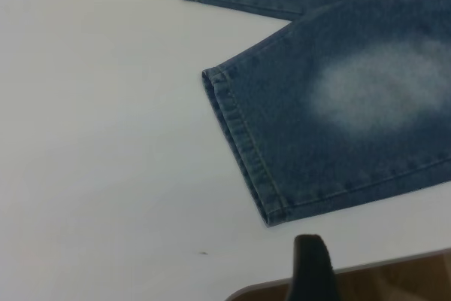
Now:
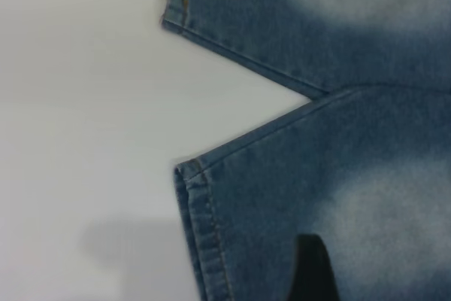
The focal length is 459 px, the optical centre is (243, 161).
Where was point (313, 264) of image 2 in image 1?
on the gripper
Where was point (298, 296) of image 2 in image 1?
on the gripper
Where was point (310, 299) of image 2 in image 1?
on the gripper
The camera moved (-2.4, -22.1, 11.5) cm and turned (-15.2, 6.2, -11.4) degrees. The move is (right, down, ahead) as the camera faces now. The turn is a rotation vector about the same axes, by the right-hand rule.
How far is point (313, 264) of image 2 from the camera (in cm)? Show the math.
In image 1: it moves with the camera, so can't triangulate
Estimated depth: about 10.7 cm
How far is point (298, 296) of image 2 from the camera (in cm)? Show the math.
In image 1: it moves with the camera, so can't triangulate
Estimated depth: about 9.5 cm
